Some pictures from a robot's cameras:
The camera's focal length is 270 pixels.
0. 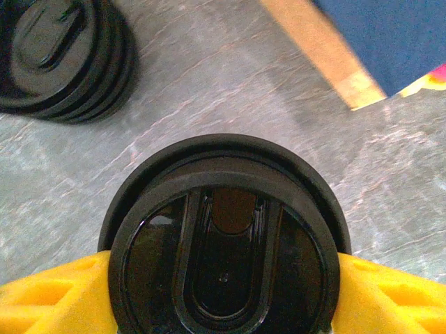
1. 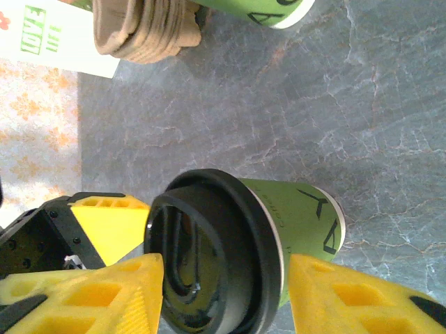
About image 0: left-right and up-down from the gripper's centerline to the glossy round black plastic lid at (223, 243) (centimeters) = 0.1 to the left; 1.2 up
